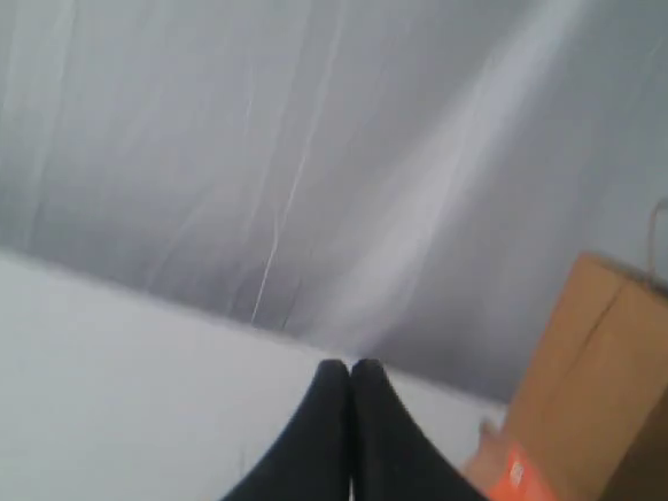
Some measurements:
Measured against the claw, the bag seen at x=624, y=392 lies right.
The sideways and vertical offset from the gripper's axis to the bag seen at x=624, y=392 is 6.9 inches right and 5.4 inches down.
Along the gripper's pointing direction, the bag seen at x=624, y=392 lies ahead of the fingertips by 8.0 inches.
